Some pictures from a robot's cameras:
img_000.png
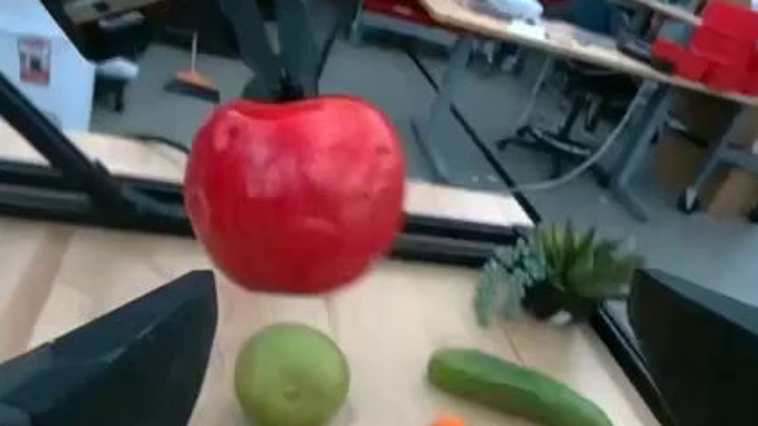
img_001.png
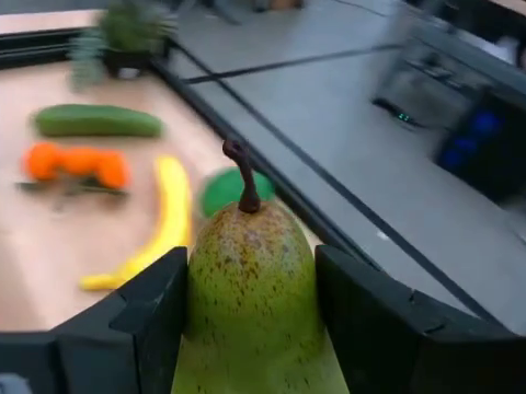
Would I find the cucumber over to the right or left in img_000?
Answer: Right
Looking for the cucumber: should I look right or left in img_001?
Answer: Left
